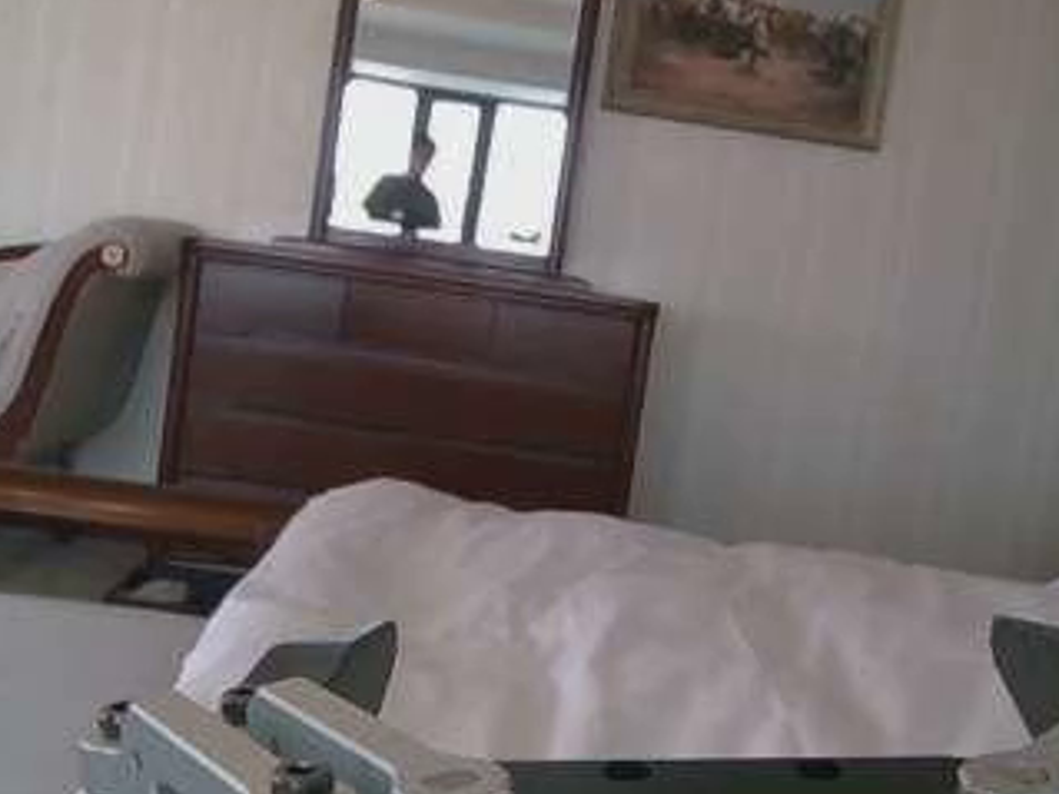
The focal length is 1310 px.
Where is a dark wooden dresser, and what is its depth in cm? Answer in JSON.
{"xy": [330, 363], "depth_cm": 320.0}
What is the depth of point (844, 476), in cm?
386.3
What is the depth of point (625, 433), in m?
3.29
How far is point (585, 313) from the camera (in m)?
3.25
